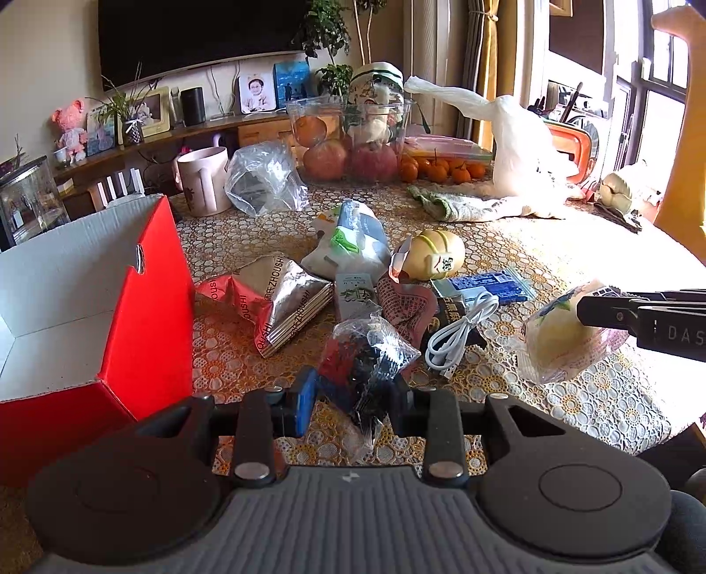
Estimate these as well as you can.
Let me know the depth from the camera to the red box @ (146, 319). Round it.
The depth is 17 cm.

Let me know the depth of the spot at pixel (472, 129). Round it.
The depth is 147 cm.

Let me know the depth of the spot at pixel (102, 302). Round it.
The depth is 28 cm.

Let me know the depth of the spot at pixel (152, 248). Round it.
The depth is 20 cm.

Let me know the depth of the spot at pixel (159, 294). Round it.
The depth is 20 cm.

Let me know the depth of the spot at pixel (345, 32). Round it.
The depth is 130 cm.

